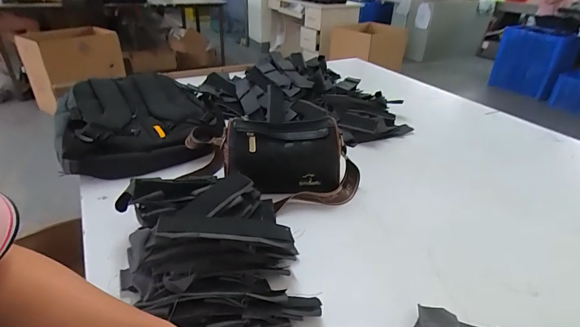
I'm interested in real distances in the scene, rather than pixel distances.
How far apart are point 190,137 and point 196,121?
0.539ft

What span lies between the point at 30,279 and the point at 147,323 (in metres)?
0.11

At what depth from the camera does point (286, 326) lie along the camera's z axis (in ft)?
1.41

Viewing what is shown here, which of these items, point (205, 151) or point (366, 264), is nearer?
point (366, 264)

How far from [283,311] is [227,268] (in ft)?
0.30

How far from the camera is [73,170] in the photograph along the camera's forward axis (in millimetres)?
709

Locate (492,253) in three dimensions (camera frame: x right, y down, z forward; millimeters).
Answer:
(327, 144, 560)

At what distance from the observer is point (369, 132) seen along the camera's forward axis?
89.6 cm

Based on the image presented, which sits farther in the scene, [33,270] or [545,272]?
[545,272]

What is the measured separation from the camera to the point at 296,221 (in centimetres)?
62.7

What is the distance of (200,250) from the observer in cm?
44.7

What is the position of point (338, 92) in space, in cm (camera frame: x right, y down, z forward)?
(14.6, -21.6, 105.1)

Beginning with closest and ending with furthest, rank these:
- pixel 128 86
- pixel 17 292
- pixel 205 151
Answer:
pixel 17 292 → pixel 205 151 → pixel 128 86

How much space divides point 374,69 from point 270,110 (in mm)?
868

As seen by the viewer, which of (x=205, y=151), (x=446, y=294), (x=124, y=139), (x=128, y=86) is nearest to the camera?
(x=446, y=294)

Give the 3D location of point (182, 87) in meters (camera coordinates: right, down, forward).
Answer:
(-0.333, -0.233, 1.072)

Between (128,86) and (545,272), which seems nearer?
(545,272)

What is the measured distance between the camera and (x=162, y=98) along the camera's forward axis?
990 millimetres

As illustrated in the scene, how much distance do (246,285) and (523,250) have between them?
1.472ft

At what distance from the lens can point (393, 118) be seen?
986mm

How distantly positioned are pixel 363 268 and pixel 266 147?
27.4 cm

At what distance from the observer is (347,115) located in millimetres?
932

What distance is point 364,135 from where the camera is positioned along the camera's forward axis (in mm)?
907
